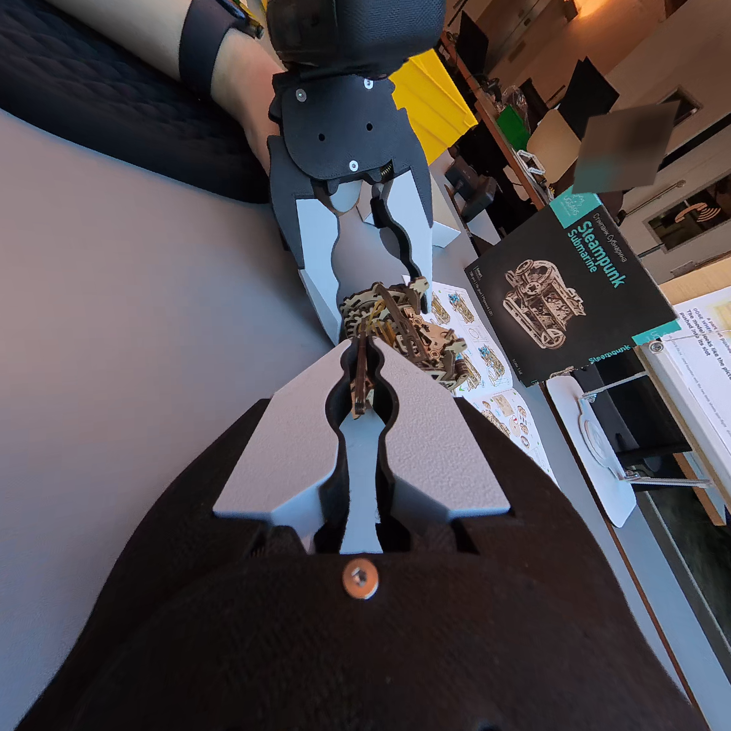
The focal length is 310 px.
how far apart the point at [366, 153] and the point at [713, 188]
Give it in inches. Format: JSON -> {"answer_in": 194.7}
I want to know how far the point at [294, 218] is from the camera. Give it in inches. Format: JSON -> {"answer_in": 7.3}
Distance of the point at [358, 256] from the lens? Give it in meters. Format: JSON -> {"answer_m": 0.311}
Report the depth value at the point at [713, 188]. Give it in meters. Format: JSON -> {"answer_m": 3.151}
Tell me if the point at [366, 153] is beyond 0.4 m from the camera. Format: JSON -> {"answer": false}
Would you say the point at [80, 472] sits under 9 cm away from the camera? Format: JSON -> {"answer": false}
